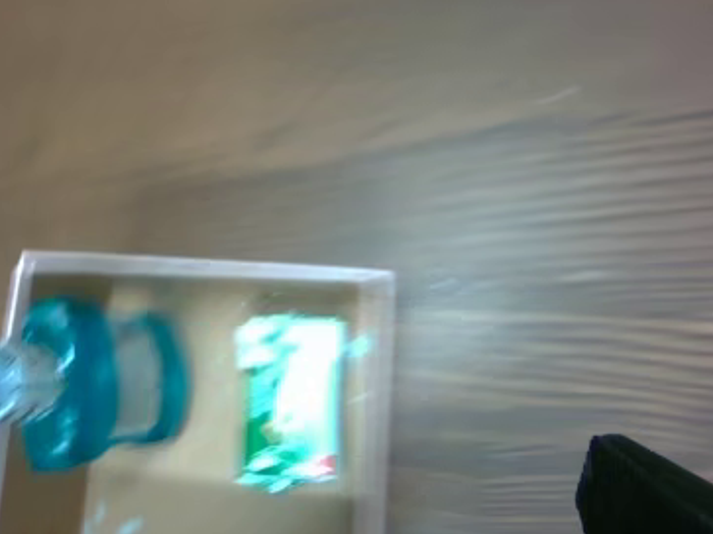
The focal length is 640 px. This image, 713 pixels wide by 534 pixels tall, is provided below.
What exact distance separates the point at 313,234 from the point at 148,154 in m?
0.129

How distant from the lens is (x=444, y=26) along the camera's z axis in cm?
41.3

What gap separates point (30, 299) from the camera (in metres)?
0.308

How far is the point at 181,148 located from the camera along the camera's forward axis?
0.417 meters

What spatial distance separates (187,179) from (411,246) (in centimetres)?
15.3

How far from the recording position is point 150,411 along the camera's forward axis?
334 mm

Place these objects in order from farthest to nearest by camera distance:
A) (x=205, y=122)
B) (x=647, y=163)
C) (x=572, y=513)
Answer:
(x=205, y=122) → (x=647, y=163) → (x=572, y=513)

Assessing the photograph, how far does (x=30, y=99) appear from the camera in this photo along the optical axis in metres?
0.434

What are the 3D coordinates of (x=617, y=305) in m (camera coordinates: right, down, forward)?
(0.143, 0.021, 0.379)

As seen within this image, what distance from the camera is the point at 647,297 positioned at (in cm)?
37.8

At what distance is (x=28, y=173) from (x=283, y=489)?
278 millimetres

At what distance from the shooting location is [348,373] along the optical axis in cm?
38.2

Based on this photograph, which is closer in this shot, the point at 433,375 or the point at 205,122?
the point at 433,375

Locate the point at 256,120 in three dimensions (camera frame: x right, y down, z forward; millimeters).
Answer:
(-67, -97, 415)

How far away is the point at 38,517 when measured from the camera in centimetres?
32.9

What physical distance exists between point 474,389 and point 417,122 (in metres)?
0.165

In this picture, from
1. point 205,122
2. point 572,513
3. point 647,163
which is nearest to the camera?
point 572,513

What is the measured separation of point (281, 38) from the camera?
16.65 inches

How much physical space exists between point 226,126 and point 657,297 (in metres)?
0.277

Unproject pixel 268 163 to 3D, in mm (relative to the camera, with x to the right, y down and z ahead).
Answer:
(-58, -67, 410)

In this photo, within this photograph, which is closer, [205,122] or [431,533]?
[431,533]

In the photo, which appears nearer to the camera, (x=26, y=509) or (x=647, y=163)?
(x=26, y=509)

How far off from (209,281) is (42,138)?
188mm
